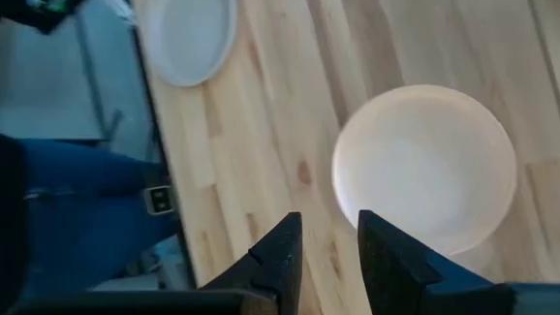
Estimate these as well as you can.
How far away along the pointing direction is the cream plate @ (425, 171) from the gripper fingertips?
roughly 9.2 inches
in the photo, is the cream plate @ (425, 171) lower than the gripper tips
no
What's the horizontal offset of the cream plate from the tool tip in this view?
right: 5.0 inches
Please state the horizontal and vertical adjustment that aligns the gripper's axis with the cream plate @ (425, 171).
right: 5.0 inches; down: 2.7 inches
